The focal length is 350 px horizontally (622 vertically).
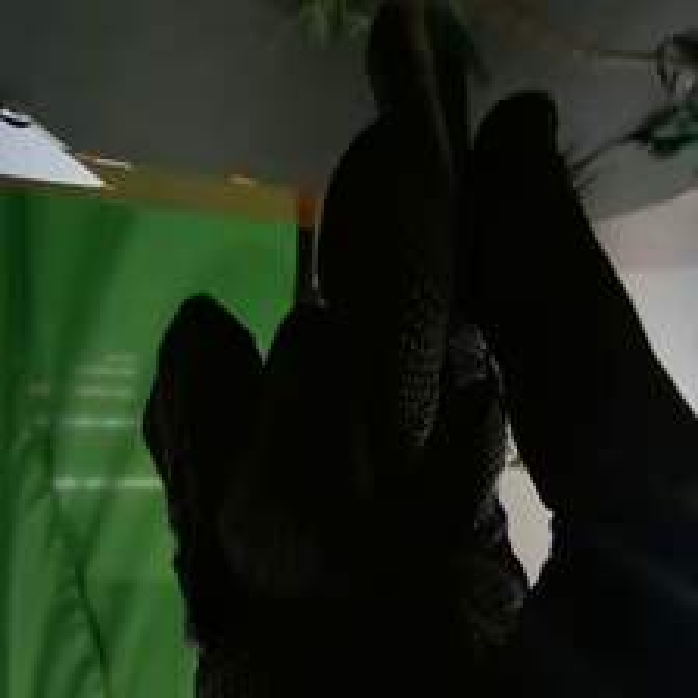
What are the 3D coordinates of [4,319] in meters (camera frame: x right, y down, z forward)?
(-1.085, -0.048, 1.091)

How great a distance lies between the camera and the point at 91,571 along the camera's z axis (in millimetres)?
1210

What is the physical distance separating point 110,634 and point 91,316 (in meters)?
0.635

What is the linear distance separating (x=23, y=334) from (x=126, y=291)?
302 millimetres

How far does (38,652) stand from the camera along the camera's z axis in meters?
1.169

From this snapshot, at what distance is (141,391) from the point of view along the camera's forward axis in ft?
4.039

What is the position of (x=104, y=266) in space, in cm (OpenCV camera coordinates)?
(-83.3, -15.1, 117.3)

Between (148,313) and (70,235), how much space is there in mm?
266

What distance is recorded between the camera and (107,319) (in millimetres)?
1186

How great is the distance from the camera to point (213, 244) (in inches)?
49.46

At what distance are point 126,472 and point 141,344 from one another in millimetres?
261

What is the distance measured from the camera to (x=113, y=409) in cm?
120.9

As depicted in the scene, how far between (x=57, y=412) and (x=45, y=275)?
0.255m

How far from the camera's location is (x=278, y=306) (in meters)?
1.331

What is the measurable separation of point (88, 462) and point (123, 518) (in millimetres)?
155

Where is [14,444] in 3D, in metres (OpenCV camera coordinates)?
(-1.084, 0.176, 1.119)

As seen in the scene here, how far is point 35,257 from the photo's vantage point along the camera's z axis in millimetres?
1122

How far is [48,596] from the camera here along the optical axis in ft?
3.837
